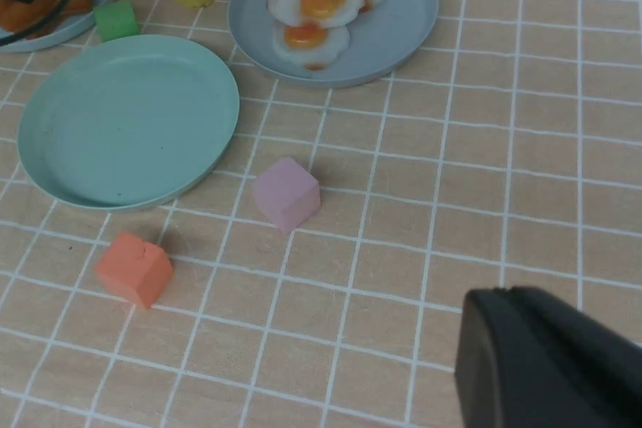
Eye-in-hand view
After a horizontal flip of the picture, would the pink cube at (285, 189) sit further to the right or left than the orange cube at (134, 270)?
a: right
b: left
b: left

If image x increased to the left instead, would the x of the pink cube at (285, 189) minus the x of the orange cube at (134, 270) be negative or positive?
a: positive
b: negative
b: negative

